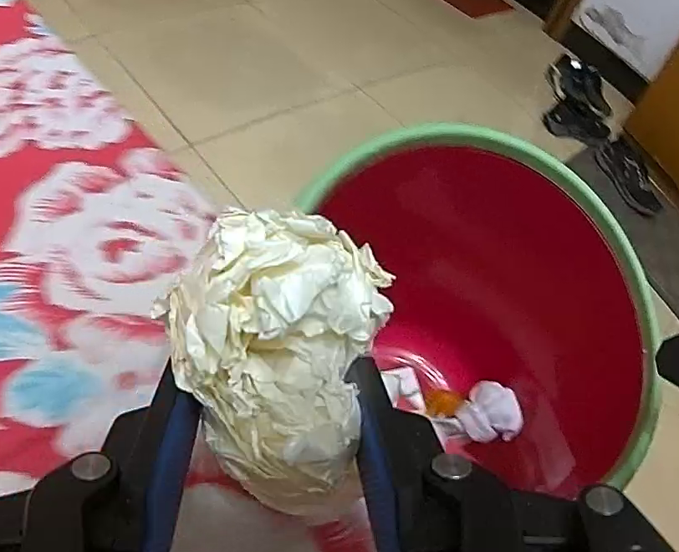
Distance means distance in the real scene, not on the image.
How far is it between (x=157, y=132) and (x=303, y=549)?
38.83 inches

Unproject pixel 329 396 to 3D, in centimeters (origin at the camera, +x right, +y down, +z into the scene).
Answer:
(-0.2, 2.4, 10.0)

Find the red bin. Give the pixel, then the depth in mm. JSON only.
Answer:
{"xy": [537, 288], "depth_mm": 378}

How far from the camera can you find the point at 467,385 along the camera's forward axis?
18.67 inches

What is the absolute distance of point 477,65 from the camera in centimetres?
155.3

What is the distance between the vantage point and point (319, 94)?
1.204m

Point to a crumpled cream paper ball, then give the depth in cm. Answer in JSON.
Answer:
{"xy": [278, 338], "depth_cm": 9.9}

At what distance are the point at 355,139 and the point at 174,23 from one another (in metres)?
0.617

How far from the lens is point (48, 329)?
0.154m

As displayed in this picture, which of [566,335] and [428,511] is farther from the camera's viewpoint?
[566,335]

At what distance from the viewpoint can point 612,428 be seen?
27.9 cm

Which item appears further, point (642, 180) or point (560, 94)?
point (560, 94)

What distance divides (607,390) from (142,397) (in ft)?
0.947

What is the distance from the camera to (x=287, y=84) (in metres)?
1.188

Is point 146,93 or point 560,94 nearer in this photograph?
point 146,93

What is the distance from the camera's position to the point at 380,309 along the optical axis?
0.107m

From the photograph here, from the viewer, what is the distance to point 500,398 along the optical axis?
41.1 cm

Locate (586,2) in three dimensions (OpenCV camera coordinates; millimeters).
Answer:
(1102, -1136, 1800)

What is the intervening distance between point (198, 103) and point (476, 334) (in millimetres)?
865
